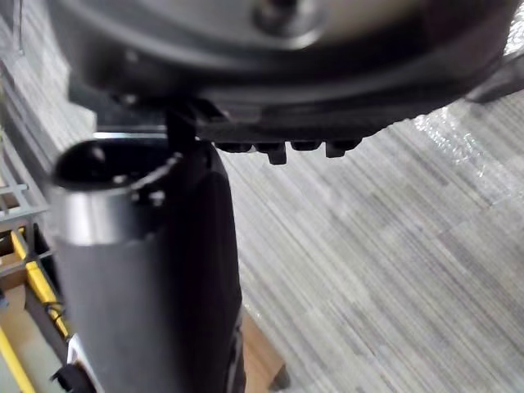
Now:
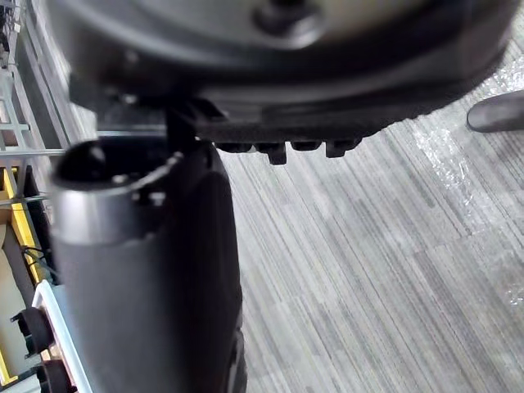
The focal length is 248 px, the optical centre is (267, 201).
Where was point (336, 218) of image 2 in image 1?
[350, 214]
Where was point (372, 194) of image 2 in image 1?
[383, 184]
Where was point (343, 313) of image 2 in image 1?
[378, 308]
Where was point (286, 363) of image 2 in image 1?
[331, 369]
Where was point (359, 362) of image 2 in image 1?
[404, 353]
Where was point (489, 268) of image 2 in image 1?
[517, 234]
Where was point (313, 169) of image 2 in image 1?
[317, 171]
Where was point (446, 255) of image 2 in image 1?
[471, 230]
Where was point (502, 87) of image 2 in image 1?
hidden
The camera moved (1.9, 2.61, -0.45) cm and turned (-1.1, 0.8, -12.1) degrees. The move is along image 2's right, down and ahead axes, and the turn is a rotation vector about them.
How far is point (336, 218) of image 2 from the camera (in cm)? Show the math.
In image 1: (350, 214)
Lens distortion: small
Without the rotation = (350, 214) rotated by (1.1, -0.8, 12.1) degrees = (342, 226)
Shift in y = 226 - 218 = 8 px, too small to triangulate
Depth by eye ~ 78.2 cm
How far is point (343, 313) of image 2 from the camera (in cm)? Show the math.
In image 1: (378, 308)
Lens distortion: small
Without the rotation = (378, 308) rotated by (1.1, -0.8, 12.1) degrees = (349, 322)
Shift in y = 322 - 313 = 9 px, too small to triangulate
Depth by eye ~ 84.8 cm
